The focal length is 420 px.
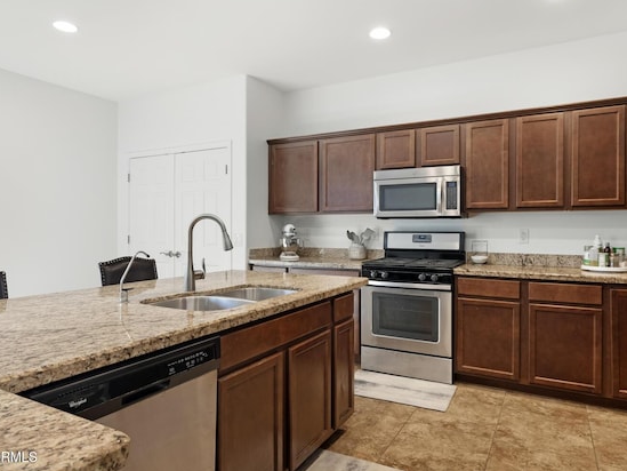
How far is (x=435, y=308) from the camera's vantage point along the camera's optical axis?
328cm

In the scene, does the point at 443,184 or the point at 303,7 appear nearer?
the point at 303,7

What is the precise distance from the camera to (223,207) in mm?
4318

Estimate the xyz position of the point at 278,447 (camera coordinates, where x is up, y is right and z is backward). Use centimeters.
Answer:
(-91, -15, -180)

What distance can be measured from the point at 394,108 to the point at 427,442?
9.87 ft

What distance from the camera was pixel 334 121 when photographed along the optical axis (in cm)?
445

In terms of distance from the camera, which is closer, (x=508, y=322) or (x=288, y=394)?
(x=288, y=394)

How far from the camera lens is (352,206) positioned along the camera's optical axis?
3989 mm

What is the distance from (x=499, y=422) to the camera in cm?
265

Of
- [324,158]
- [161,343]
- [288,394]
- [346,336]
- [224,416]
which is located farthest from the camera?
[324,158]

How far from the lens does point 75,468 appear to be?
567 mm

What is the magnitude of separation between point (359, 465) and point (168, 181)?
3641 mm

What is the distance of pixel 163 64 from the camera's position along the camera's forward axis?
12.9 ft

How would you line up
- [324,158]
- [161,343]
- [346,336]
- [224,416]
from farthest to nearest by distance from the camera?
[324,158], [346,336], [224,416], [161,343]

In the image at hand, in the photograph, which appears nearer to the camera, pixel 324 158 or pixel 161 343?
pixel 161 343

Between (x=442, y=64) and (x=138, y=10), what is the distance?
8.56 feet

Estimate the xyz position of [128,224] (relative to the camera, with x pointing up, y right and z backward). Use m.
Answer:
(0.13, -2.21, -5.03)

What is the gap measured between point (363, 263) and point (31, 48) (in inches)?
132

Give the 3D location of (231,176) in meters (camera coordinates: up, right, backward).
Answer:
(0.60, -0.83, -4.25)

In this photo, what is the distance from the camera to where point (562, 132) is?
10.2 feet

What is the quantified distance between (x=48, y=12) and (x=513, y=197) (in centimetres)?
369

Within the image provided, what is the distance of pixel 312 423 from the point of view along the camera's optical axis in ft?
6.79

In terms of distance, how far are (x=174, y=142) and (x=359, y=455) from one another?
374cm
